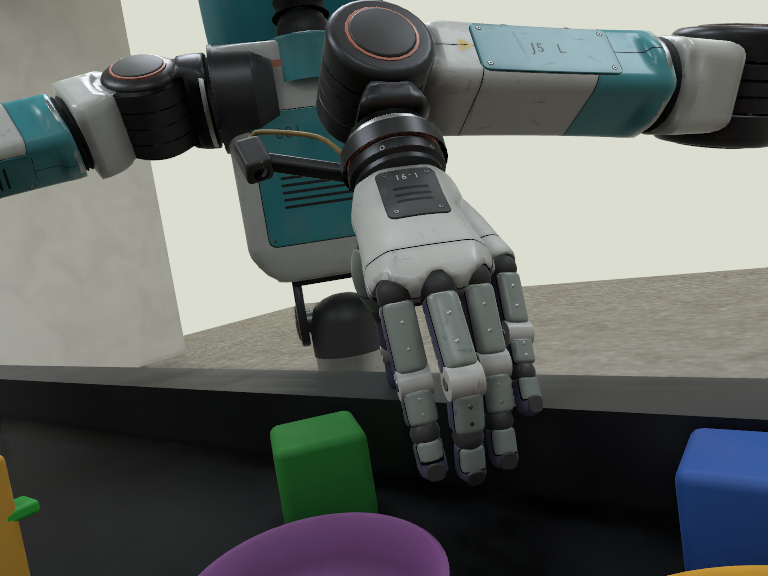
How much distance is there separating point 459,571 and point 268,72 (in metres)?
0.579

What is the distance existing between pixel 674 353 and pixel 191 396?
3431mm

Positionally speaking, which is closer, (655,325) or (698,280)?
(655,325)

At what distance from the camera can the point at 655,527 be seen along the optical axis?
26.1 centimetres

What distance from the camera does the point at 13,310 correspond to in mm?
4947

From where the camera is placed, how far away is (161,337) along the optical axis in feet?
19.913

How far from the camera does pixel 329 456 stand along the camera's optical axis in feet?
0.977

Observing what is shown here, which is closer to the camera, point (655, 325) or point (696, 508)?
point (696, 508)

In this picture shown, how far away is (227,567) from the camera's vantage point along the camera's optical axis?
0.729 feet

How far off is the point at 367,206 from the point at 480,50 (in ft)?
0.475

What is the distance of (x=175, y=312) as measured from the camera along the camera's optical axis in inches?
245.17

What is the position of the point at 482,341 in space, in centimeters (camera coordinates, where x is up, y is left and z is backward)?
(-2.5, -4.6, -26.4)

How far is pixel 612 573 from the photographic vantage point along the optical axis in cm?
23.3

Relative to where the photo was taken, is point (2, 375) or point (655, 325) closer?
point (2, 375)

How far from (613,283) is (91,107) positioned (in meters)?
6.680

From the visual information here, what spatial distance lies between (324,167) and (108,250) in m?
5.972

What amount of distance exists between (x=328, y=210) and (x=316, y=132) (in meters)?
0.094

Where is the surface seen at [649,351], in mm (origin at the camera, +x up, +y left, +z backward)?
(-387, -1617, -3465)

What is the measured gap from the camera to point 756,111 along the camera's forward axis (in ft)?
1.474

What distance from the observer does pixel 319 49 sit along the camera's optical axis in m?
0.663

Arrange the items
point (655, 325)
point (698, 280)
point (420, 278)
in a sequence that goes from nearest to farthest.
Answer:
point (420, 278)
point (655, 325)
point (698, 280)

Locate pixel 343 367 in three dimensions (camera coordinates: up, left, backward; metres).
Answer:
(-0.106, 0.054, -0.756)

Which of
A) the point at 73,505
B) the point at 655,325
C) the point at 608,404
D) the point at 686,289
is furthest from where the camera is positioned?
the point at 686,289
